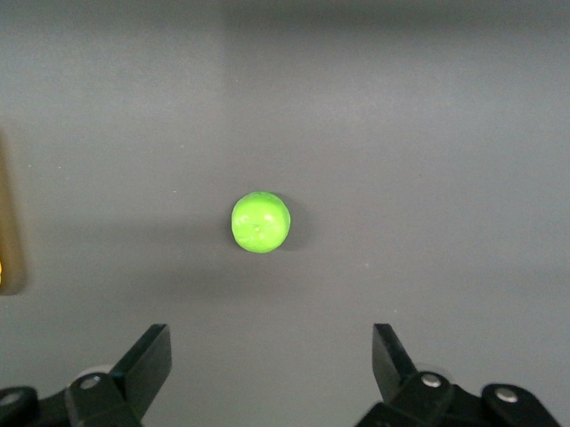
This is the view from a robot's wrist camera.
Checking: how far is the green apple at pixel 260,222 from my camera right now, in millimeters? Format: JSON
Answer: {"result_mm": 414}
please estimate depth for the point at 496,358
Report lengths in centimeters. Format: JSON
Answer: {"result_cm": 52.5}
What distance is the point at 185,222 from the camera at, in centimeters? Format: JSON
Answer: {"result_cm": 49.1}
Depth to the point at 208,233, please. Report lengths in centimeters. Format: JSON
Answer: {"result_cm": 49.3}
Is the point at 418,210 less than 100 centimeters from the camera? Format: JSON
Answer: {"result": true}
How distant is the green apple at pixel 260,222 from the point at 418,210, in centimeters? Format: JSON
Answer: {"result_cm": 22.3}
